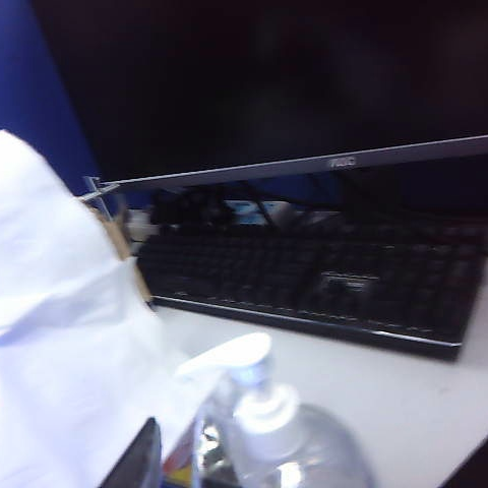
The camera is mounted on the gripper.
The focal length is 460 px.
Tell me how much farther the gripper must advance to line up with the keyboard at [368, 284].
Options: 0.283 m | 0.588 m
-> 0.283 m
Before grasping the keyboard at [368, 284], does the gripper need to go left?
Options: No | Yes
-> No
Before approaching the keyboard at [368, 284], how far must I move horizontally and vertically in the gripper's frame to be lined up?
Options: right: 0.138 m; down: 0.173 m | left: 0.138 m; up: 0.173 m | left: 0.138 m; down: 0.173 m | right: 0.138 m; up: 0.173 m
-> right: 0.138 m; down: 0.173 m
